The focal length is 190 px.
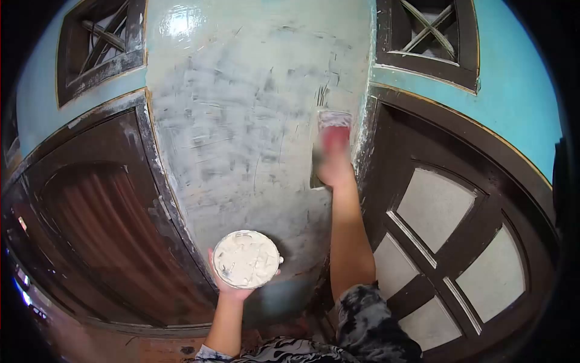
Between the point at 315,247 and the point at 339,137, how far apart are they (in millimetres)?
550

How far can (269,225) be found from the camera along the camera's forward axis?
2.118 ft

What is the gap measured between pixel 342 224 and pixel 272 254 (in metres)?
0.177

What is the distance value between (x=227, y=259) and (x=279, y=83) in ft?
1.406

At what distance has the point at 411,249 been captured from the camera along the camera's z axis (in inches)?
19.47

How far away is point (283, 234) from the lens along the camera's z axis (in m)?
0.692

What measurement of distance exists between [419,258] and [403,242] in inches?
3.69

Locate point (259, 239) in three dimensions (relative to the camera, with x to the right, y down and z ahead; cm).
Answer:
(-5.9, 13.6, 44.5)

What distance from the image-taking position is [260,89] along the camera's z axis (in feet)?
1.253

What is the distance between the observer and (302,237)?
0.746 metres

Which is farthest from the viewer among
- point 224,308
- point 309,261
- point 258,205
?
point 309,261

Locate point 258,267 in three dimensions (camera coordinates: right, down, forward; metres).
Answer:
(-0.056, 0.187, 0.390)

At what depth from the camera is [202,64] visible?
303mm

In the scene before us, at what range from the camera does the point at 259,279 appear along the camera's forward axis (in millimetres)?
362

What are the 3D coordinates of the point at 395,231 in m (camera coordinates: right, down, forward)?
(0.415, 0.171, 0.577)

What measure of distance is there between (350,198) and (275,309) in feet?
4.304

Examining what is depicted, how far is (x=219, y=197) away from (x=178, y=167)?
149 millimetres

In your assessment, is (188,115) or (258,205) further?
(258,205)

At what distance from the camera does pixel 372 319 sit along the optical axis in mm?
228

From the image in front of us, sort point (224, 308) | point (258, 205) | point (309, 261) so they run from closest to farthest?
point (224, 308) → point (258, 205) → point (309, 261)

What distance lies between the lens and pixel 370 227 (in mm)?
700

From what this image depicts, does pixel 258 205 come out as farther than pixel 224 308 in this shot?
Yes
